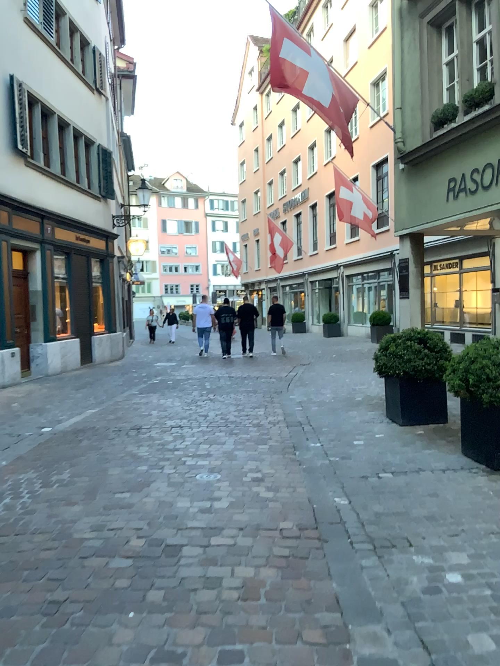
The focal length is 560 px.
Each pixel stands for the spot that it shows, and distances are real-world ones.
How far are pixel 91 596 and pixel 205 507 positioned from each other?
3.81 ft

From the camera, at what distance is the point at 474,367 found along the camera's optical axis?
4129 millimetres

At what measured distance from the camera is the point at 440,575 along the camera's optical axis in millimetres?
2641

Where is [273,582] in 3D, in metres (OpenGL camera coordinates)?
(0.11, -1.20, -2.58)

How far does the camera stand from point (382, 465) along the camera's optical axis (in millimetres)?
4410

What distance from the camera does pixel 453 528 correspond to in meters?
3.17

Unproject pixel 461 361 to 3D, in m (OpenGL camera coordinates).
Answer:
(1.69, -0.29, -4.44)

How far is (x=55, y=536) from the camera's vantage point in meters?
3.13

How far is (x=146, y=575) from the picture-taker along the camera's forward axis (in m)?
2.63

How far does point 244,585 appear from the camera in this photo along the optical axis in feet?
8.37

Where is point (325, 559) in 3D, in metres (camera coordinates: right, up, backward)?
(0.39, -1.20, -2.84)

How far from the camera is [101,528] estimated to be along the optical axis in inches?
126

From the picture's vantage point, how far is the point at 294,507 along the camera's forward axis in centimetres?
356

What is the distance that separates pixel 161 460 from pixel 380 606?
99.3 inches
